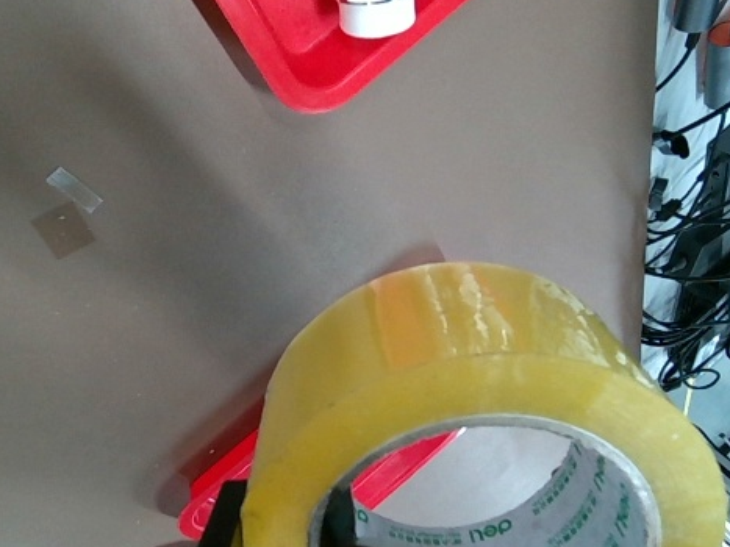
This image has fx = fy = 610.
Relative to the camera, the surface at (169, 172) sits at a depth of thirty-four centimetres.
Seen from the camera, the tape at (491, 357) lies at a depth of twelve centimetres.
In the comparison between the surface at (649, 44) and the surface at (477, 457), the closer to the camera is the surface at (649, 44).
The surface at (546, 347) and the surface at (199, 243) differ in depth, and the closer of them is the surface at (546, 347).
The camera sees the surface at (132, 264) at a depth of thirty-six centimetres.
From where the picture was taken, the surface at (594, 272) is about seventy-four centimetres away.
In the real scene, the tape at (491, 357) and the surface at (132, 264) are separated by twenty-nine centimetres, point to point.
